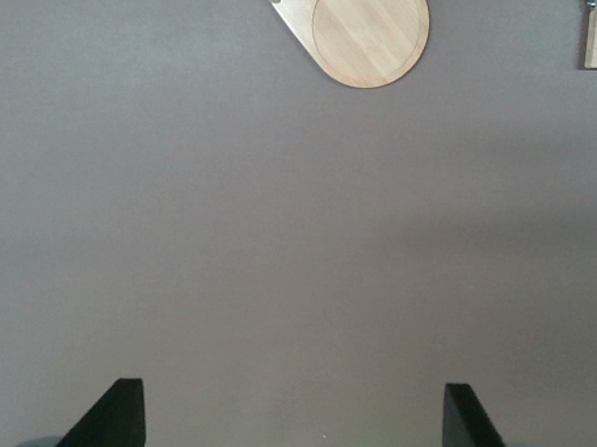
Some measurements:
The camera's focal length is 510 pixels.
Quick one: how much further out is point 32,446 than point 441,51? Reply in plain English. Measured from the camera, point 32,446 sits behind point 441,51 by 183 mm.
Quick one: depth of point 303,80? Reply in plain English. In this image, the depth of point 303,80 is roughly 587 mm.
Report the depth value at point 256,173. Reply in plain English. From the lens, point 256,173 is about 621 mm away.
Estimate depth: point 473,202. Reply in plain English. In this image, the depth of point 473,202 is roughly 606 mm.
What's the distance to point 473,77 from the camera position? Reply in plain English. Point 473,77 lies at roughly 569 mm from the camera.
If you stretched a string from point 256,173 straight to point 154,188, how long would it be? Reply in plain English. The straight-line distance between point 256,173 and point 154,188 is 129 mm.
i need the depth for point 154,188
Reply in plain English. The z-distance from the camera to point 154,188 is 638 mm.
Length of the straight line joining point 473,77 and point 441,51? Reply in plain English. A straight line from point 473,77 to point 441,51 would be 47 mm long.
